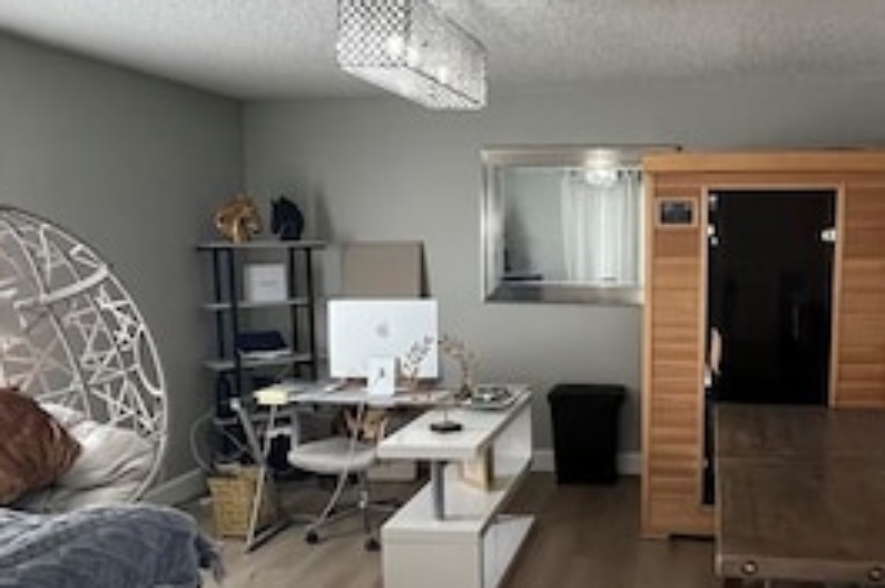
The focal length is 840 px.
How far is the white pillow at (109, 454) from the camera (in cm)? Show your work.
Edges: (73, 461), (155, 461)
Real size ≈ 29.6 cm
Size in pixels = 155 - 73 = 82 px
Distance = focal length · real size / size in pixels = 840 · 29.6 / 82 = 303.2 cm
